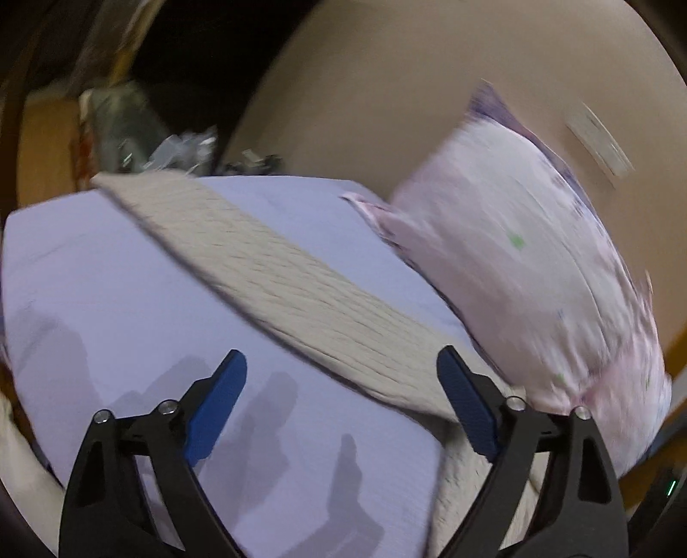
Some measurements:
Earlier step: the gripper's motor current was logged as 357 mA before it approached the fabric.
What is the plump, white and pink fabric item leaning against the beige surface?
Pillow
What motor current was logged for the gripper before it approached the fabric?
The logged motor current was 357 mA.
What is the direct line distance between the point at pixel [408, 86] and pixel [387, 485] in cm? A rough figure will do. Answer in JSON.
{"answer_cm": 77}
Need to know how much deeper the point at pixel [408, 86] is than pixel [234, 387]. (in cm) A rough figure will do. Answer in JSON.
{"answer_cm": 44}
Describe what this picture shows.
A black two-fingered gripper with blue pads is over a lilac-covered surface with a long strip of beige fabric and a white and pink pillow on it.
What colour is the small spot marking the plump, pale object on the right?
Green
